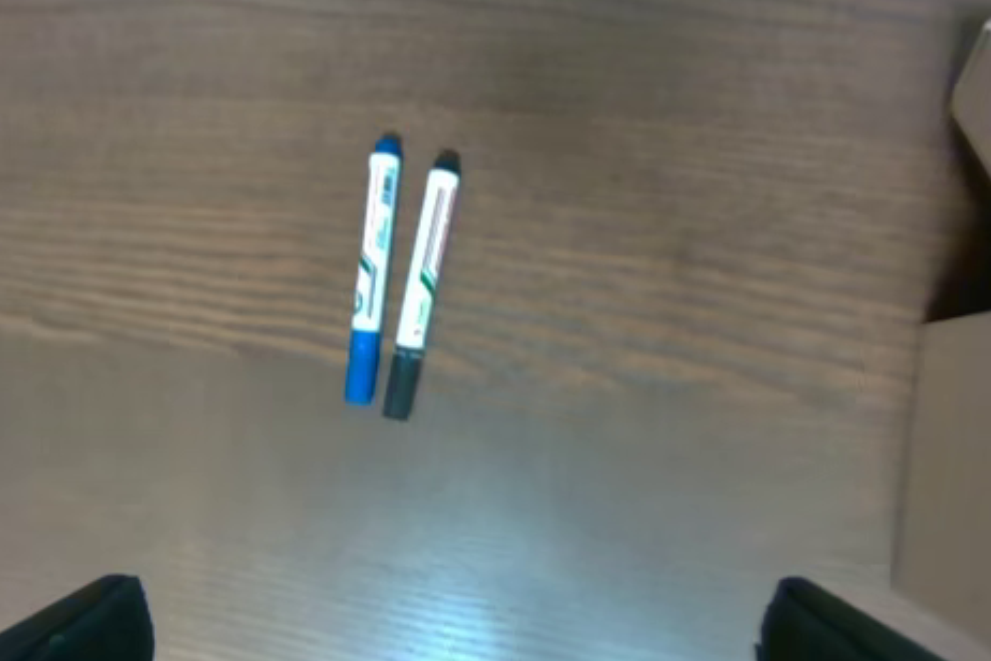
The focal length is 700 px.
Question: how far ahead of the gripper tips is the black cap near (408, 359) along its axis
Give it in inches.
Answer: 10 inches

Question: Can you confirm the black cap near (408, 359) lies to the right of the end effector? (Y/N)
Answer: N

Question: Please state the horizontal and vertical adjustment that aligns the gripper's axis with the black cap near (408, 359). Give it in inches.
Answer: 1 inch left; 3 inches down

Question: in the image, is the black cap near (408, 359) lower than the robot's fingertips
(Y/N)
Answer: N

